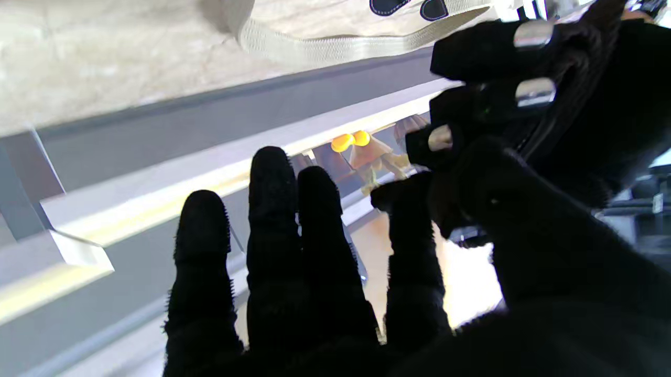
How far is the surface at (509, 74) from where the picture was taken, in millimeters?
Around 136 millimeters
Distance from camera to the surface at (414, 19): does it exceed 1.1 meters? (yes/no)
No
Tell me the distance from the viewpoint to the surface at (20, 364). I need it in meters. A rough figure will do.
Around 0.27 meters
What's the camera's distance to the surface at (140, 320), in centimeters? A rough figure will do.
Around 33 centimeters
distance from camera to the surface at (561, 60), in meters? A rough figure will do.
Around 0.13 meters
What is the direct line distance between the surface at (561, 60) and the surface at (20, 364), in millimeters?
Around 496 millimeters
